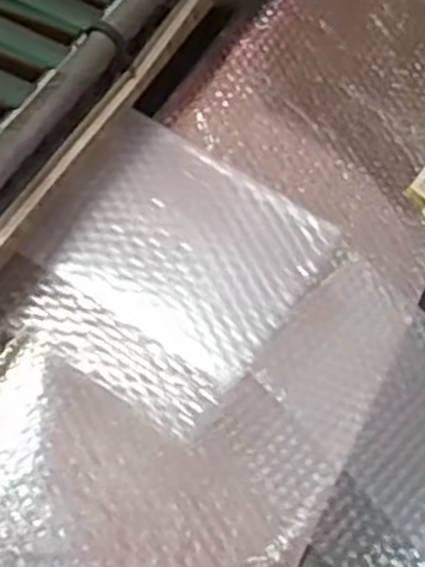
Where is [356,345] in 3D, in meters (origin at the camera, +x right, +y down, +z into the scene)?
(0.134, 0.058, 0.763)

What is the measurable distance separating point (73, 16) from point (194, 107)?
14.2 centimetres

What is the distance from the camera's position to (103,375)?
0.66m

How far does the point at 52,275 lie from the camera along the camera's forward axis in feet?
2.26

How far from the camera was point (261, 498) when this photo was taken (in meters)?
0.71

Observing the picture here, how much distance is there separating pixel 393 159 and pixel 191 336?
1.083 ft

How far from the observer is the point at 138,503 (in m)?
0.69

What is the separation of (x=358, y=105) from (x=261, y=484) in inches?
16.26

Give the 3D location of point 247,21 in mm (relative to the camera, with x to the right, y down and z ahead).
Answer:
(38, -285, 886)

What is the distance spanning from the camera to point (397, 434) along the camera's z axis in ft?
2.38

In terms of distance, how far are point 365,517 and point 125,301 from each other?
0.896 feet

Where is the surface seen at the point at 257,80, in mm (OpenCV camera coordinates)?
(46, -211, 848)

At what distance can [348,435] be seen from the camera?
72.8cm

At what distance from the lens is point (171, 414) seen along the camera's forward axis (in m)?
0.64

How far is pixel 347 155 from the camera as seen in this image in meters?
0.85

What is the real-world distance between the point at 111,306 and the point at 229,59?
0.32 metres

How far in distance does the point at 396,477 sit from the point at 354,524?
5.3 centimetres

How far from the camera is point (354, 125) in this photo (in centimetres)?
86.6
